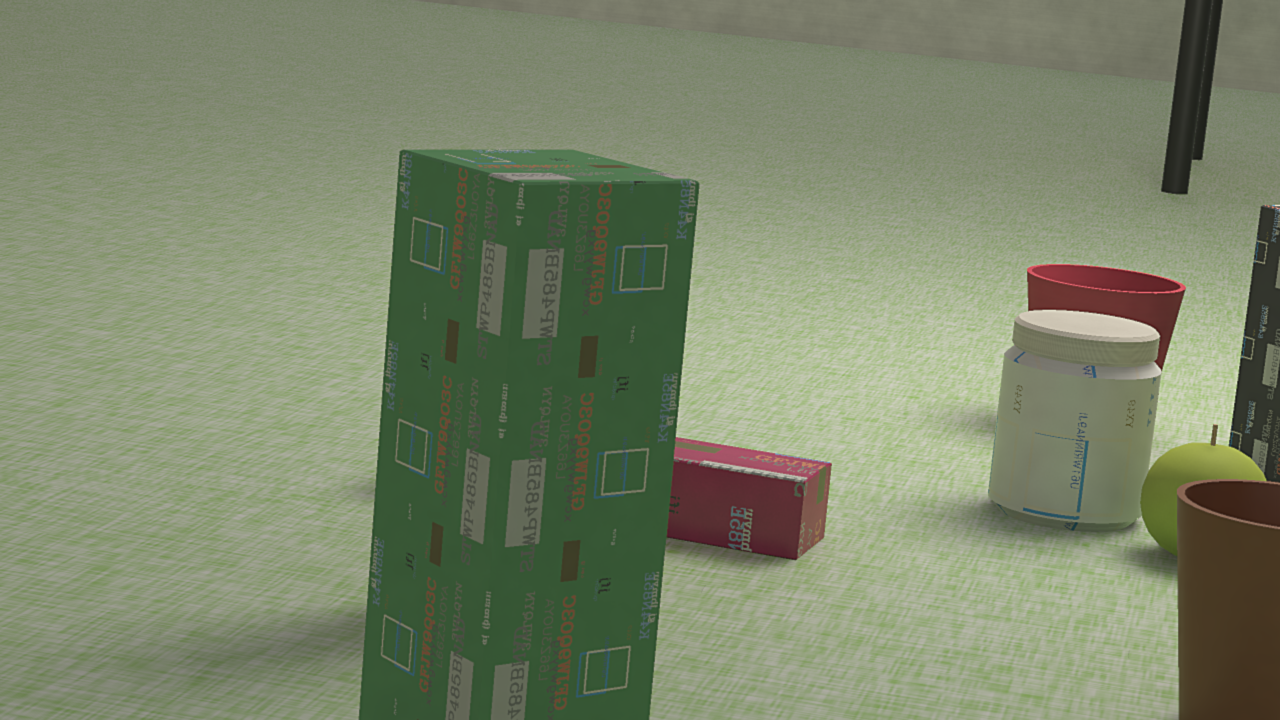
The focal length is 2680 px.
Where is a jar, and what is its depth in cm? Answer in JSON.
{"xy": [1075, 420], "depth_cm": 131.2}
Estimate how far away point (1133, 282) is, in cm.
158.0
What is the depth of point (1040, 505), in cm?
132.5
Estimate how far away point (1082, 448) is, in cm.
131.4
